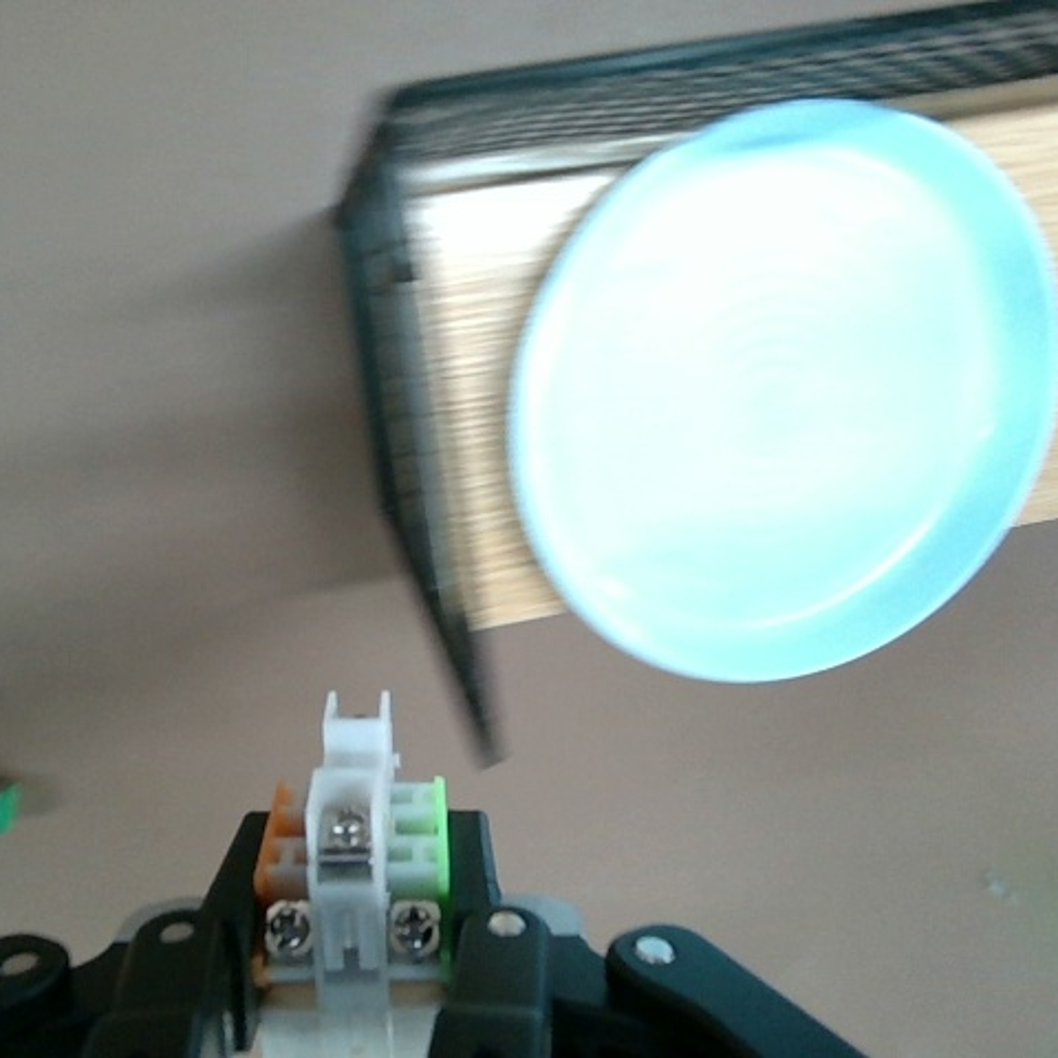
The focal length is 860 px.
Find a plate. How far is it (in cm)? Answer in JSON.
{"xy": [787, 384], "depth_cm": 28.8}
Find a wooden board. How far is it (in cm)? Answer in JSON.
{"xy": [483, 241], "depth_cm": 26.2}
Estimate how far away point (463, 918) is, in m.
0.122
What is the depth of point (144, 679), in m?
0.456
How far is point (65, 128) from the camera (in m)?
0.376
